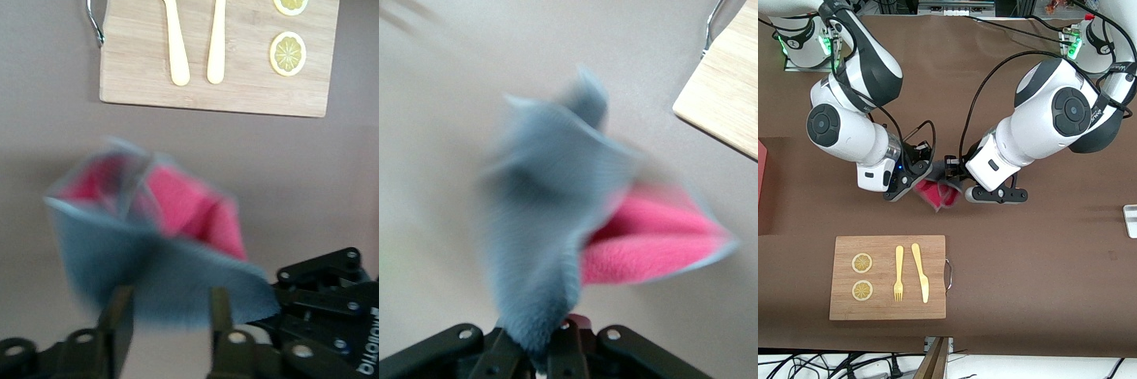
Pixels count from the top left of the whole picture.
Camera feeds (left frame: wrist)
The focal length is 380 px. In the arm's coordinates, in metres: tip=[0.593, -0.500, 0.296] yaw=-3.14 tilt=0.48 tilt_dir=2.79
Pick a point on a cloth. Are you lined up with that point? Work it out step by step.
Cloth: pixel (148, 240)
Spot straight below the gripper: (161, 294)
Error right in the image ≈ -0.003 m
Error up in the image ≈ 0.025 m
Image right, in the arm's axes = (cos(yaw), sin(yaw)) = (cos(-3.14), sin(-3.14)) = (-1.000, -0.002)
Image up, in the arm's axes = (-sin(yaw), cos(yaw)) = (0.002, -1.000)
Move = error right * image right + error up * image up = -0.003 * (-1.000, -0.002) + 0.025 * (0.002, -1.000) = (0.003, -0.025) m
New position = tip + move = (0.593, -0.500) + (0.003, -0.025) = (0.596, -0.525) m
Length of the move = sqrt(0.003^2 + (-0.025)^2) = 0.025 m
Lined up (within 0.02 m)? 0.025 >= 0.02, so no
